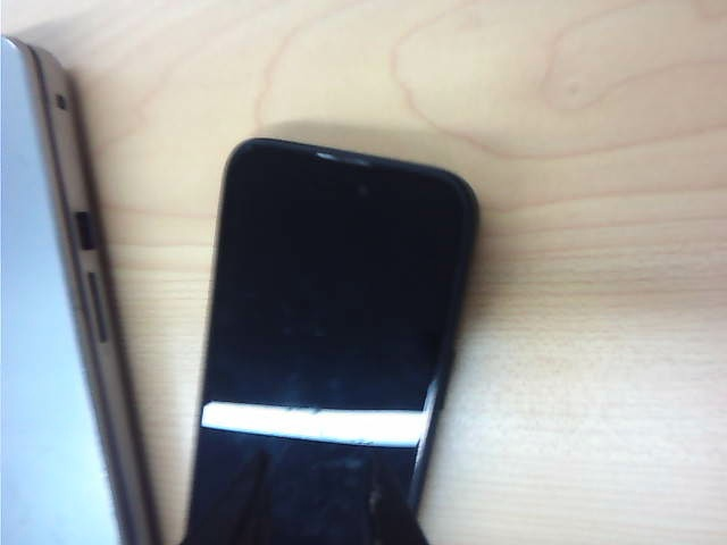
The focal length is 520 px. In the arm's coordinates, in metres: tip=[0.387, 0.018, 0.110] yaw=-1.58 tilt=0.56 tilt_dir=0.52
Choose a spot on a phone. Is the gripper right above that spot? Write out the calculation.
Phone: pixel (344, 246)
Where the gripper would land: (404, 383)
Gap right in the image ~ -0.018 m
Gap up in the image ~ 0.040 m
Image right, in the arm's axes = (cos(yaw), sin(yaw)) = (cos(-1.58), sin(-1.58)) = (-0.009, -1.000)
Image up, in the arm's axes = (-sin(yaw), cos(yaw)) = (1.000, -0.009)
Move = gap right * image right + gap up * image up = -0.018 * (-0.009, -1.000) + 0.040 * (1.000, -0.009) = (0.040, 0.018) m
Goal = tip + move = (0.387, 0.018) + (0.040, 0.018) = (0.427, 0.036) m
Length of the move = sqrt(0.040**2 + 0.018**2) = 0.044 m
Lined up (within 0.02 m)? 0.044 >= 0.02, so no
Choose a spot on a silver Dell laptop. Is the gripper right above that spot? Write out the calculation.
Silver Dell laptop: pixel (74, 483)
Where the gripper would land: (404, 383)
Gap right in the image ~ -0.125 m
Gap up in the image ~ -0.050 m
Image right, in the arm's axes = (cos(yaw), sin(yaw)) = (cos(-1.58), sin(-1.58)) = (-0.009, -1.000)
Image up, in the arm's axes = (-sin(yaw), cos(yaw)) = (1.000, -0.009)
Move = gap right * image right + gap up * image up = -0.125 * (-0.009, -1.000) + (-0.050) * (1.000, -0.009) = (-0.049, 0.125) m
Goal = tip + move = (0.387, 0.018) + (-0.049, 0.125) = (0.338, 0.143) m
Length of the move = sqrt((-0.049)**2 + 0.125**2) = 0.134 m
Lined up (within 0.02 m)? 0.134 >= 0.02, so no
